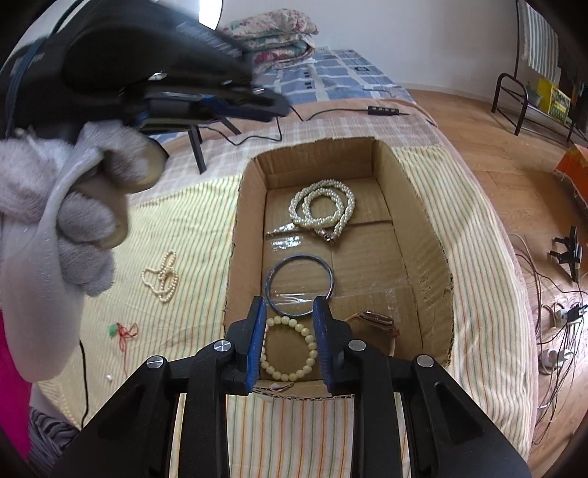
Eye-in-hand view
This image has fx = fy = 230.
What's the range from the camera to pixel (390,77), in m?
1.137 m
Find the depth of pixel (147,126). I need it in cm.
11.4 cm
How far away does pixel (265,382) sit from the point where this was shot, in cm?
16.5 cm
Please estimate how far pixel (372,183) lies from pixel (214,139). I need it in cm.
37.5 cm
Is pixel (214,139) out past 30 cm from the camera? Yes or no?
yes
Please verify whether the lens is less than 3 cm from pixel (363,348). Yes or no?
no
